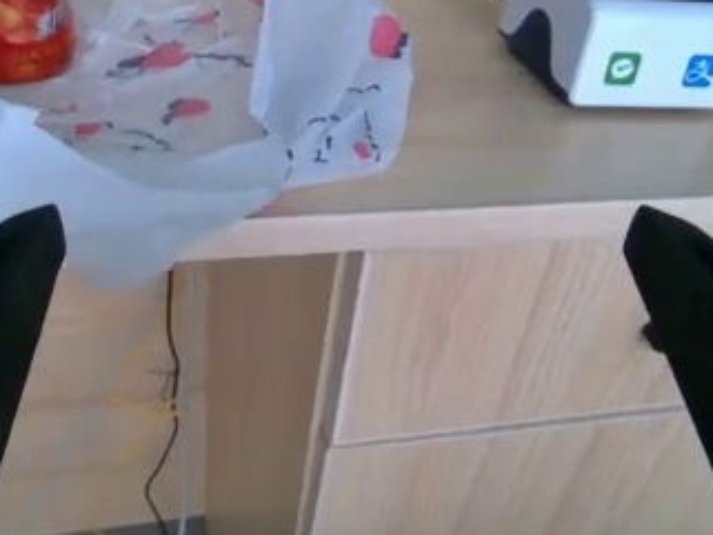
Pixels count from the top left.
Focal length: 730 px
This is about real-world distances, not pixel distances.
**Any idea how far the spot at x=109, y=16 is from the spot at x=565, y=129? No need to be exact. Use a full sentence.**
The spot at x=109, y=16 and the spot at x=565, y=129 sit about 0.26 m from each other.

**Estimate the distance from the camera to the spot at x=314, y=298. No need to be exact. Use a full sentence.**
The distance between the lens and the spot at x=314, y=298 is 0.37 m.

**Range to the spot at x=458, y=263? No need to be exact. Use a full sentence.**
The spot at x=458, y=263 lies at roughly 0.34 m from the camera.

**Depth of the spot at x=109, y=16 minus depth of the spot at x=289, y=149? No need to be exact. Use a full sentence.**
The difference in camera distance, the spot at x=109, y=16 minus the spot at x=289, y=149, is 0.14 m.

